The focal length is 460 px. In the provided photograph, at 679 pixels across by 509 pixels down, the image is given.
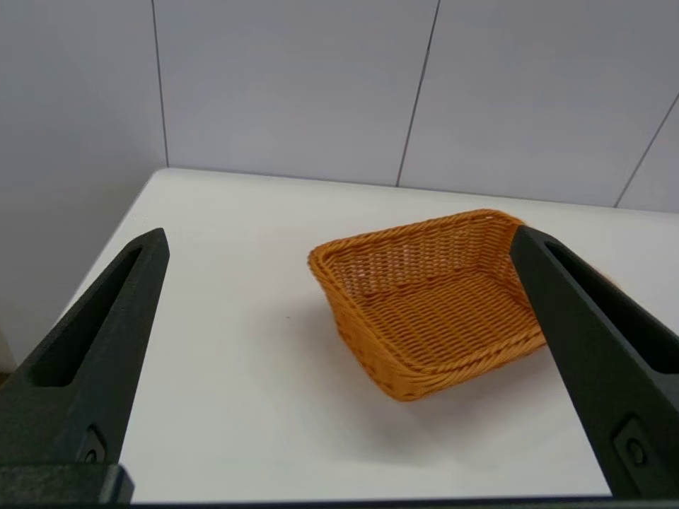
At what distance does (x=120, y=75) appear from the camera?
26.22 inches

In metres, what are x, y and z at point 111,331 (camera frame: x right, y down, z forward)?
(-0.042, 0.014, 0.082)

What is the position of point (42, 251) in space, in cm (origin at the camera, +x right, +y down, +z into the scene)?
(-58.0, -0.6, 85.3)

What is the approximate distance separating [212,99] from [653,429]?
717 millimetres

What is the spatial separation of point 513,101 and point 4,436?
783 millimetres

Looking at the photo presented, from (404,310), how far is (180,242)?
0.302 metres

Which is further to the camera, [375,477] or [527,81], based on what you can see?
[527,81]

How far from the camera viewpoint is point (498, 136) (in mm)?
762

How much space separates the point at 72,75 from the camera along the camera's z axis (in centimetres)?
66.1

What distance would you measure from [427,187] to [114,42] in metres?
0.541

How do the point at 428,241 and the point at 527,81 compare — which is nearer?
the point at 428,241

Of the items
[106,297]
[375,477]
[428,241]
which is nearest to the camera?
[106,297]

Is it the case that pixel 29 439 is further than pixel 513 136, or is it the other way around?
pixel 513 136

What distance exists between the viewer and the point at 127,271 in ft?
0.326

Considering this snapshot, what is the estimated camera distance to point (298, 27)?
2.104ft

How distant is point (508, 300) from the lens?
582 millimetres

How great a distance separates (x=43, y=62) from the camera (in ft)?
2.126

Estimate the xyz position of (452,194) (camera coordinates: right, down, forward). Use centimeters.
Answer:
(19.8, -10.7, 82.0)

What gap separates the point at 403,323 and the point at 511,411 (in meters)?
0.141

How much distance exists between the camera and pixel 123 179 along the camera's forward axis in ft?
2.520

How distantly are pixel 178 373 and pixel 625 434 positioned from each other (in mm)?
409

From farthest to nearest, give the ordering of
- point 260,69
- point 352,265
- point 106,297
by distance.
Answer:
1. point 260,69
2. point 352,265
3. point 106,297

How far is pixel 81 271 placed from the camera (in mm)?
884
